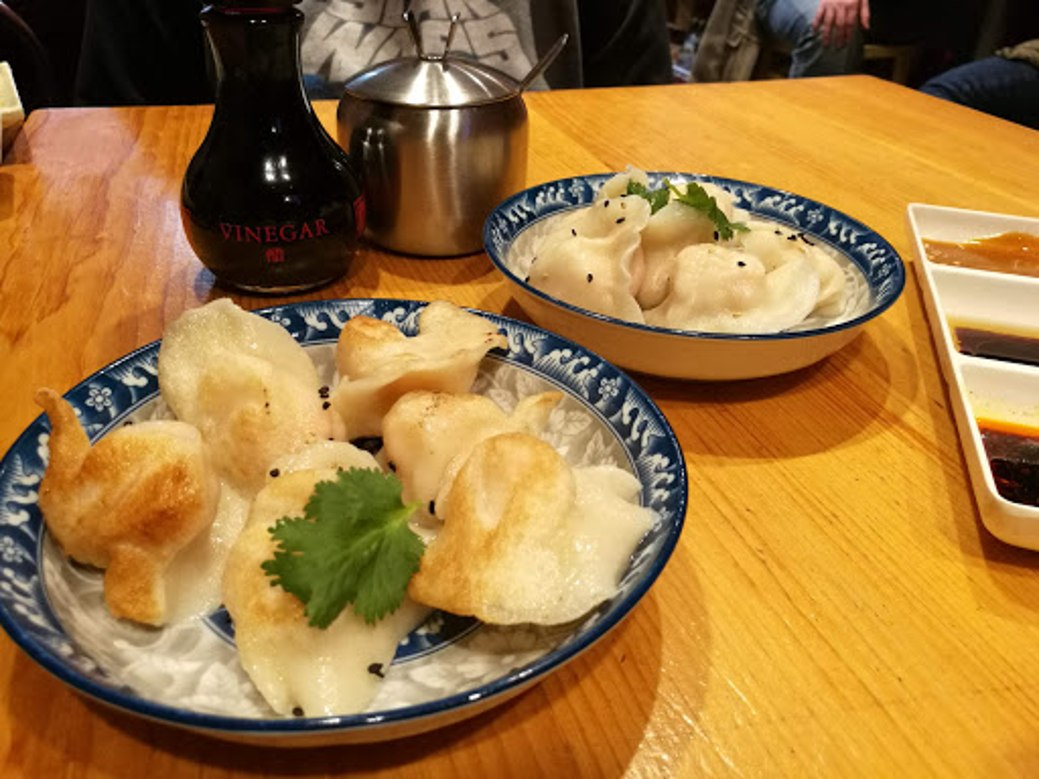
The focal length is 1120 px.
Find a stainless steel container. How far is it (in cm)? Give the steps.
Pixel: (435, 147)
Opposite edges: (419, 254), (457, 19)
Span in pixels = √((457 - 419)² + (254 - 19)²) = 238 px
True span ≈ 10.7 cm
Depth = focal length · true span / span in pixels = 1120 · 10.7 / 238 = 50.4 cm
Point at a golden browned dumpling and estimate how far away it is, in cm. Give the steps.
Pixel: (283, 617)
Opposite edges: (281, 473), (323, 713)
Span in pixels = √((323 - 281)² + (713 - 473)²) = 244 px
True span ≈ 6.6 cm
Depth = focal length · true span / span in pixels = 1120 · 6.6 / 244 = 30.3 cm
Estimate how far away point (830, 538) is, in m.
0.370
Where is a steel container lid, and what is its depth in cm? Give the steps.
Pixel: (431, 84)
Opposite edges: (345, 84), (518, 84)
Span in pixels = 518 - 345 = 173 px
True span ≈ 7.7 cm
Depth = focal length · true span / span in pixels = 1120 · 7.7 / 173 = 49.8 cm
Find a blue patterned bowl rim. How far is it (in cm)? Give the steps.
Pixel: (747, 199)
Opposite edges: (488, 220), (902, 264)
Span in pixels = √((902 - 488)² + (264 - 220)²) = 416 px
True span ≈ 18.5 cm
Depth = focal length · true span / span in pixels = 1120 · 18.5 / 416 = 49.8 cm
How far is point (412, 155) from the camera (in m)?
0.498
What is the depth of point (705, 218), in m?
0.455
